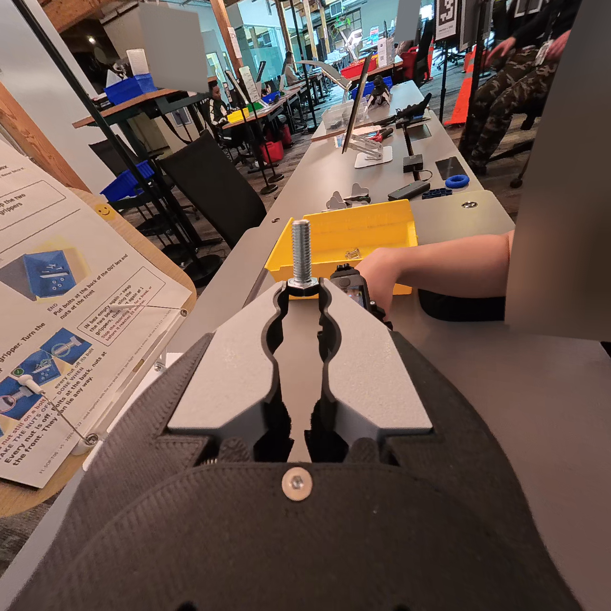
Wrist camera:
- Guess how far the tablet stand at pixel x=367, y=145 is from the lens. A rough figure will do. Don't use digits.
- one hundred twenty-four centimetres
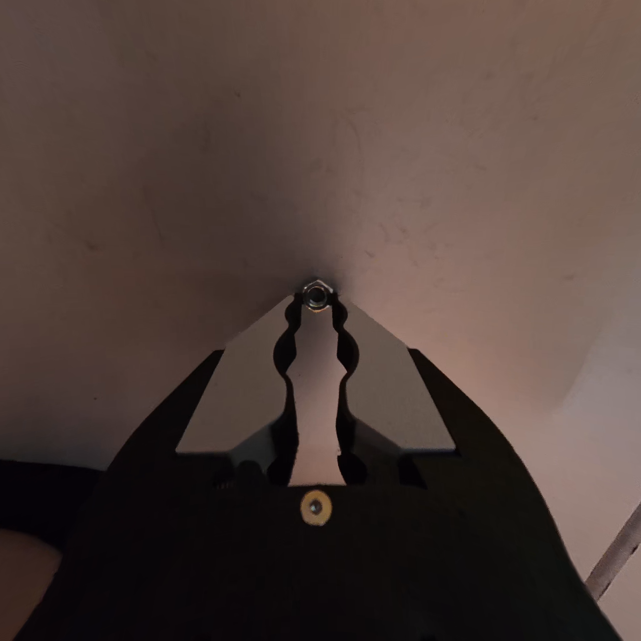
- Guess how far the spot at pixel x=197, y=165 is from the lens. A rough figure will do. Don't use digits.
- thirteen centimetres
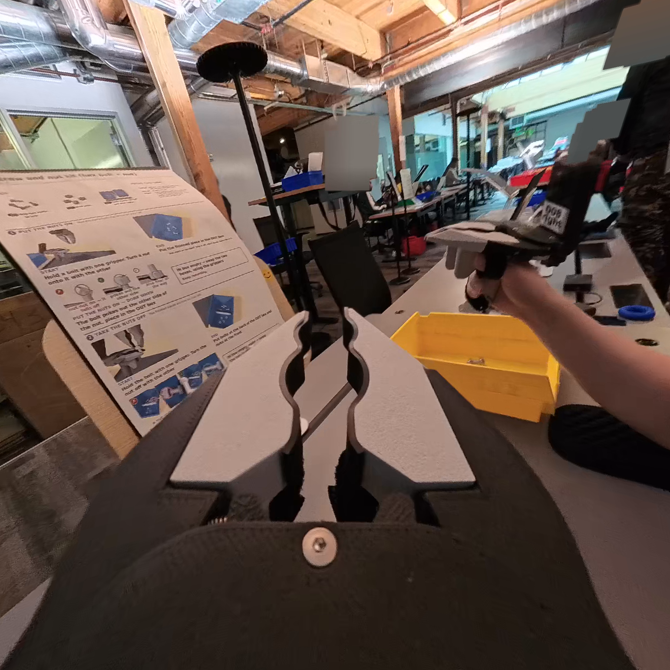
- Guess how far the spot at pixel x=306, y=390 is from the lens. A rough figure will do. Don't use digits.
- seventy-one centimetres
